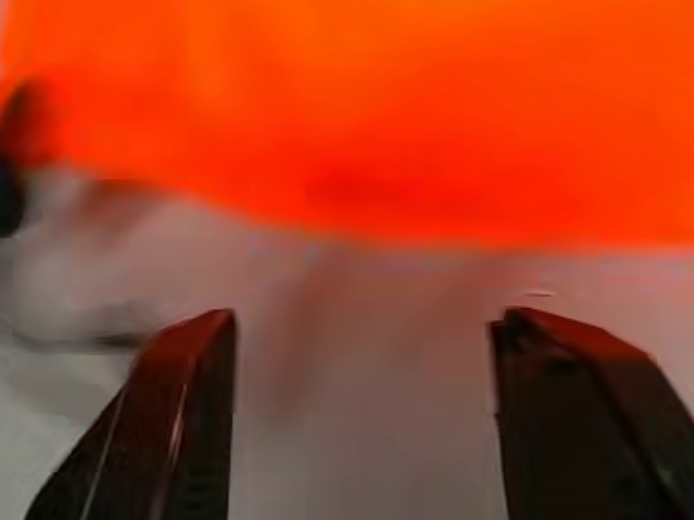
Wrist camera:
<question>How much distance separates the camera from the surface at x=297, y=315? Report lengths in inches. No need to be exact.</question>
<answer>5 inches</answer>
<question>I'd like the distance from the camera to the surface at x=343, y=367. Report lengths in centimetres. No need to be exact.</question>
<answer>11 centimetres</answer>
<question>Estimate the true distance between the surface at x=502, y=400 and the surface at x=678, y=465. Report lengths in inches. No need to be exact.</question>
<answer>1 inch</answer>
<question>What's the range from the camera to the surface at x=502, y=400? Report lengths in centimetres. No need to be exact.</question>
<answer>9 centimetres</answer>
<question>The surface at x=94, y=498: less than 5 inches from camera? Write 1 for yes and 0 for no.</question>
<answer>1</answer>
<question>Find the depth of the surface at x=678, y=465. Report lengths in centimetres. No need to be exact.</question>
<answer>6 centimetres</answer>
